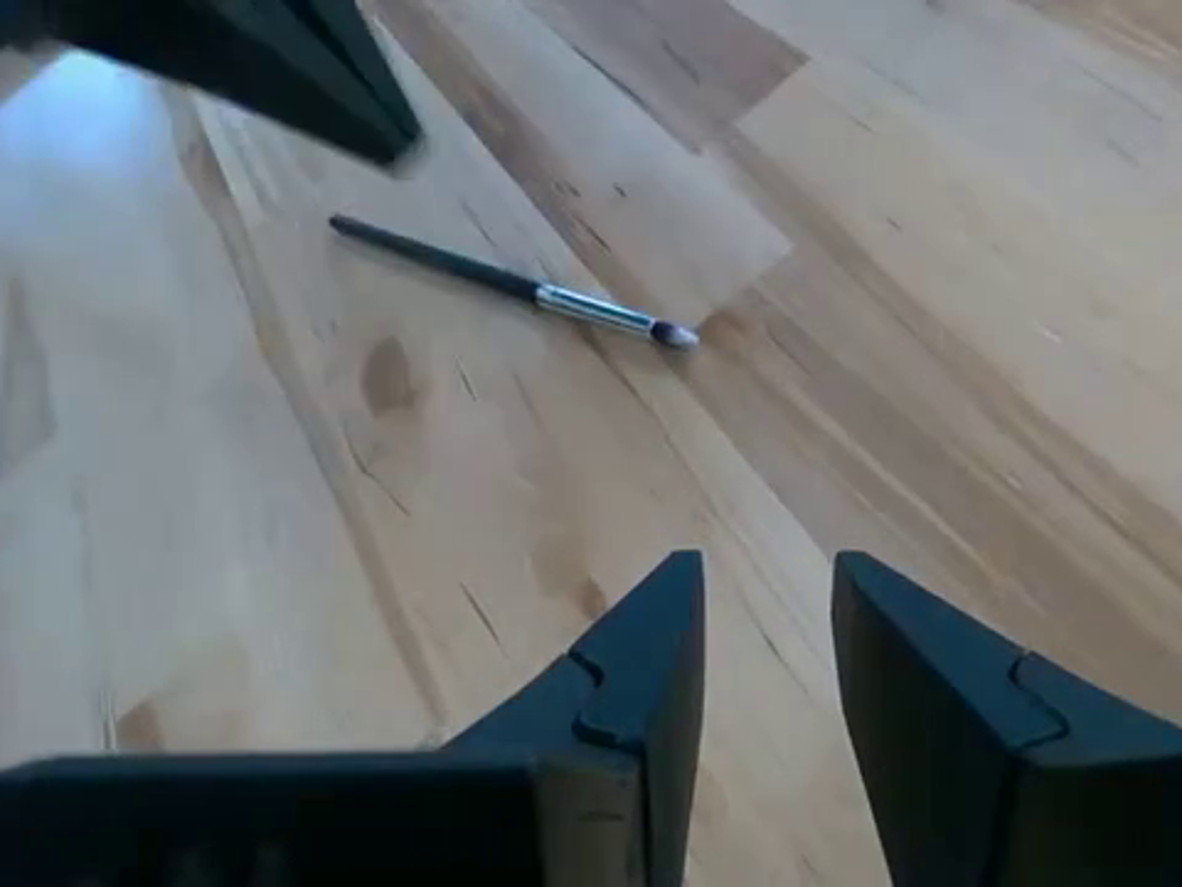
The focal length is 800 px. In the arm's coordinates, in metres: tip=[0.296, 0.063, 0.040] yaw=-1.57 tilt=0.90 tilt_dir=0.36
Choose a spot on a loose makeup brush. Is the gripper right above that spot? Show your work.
Loose makeup brush: at (506, 277)
Spot straight below the gripper: (872, 655)
Gap right in the picture ≈ -0.094 m
Gap up in the picture ≈ 0.114 m
Picture right, in the arm's axes = (cos(yaw), sin(yaw)) = (cos(-1.57), sin(-1.57)) = (0.001, -1.000)
Picture up, in the arm's axes = (-sin(yaw), cos(yaw)) = (1.000, 0.001)
Move = gap right · picture right + gap up · picture up = -0.094 · (0.001, -1.000) + 0.114 · (1.000, 0.001) = (0.114, 0.094) m
Goal = tip + move = (0.296, 0.063) + (0.114, 0.094) = (0.410, 0.157) m
Distance to move = √(0.114² + 0.094²) = 0.148 m
Lined up (within 0.02 m)? 0.148 ≥ 0.02, so no
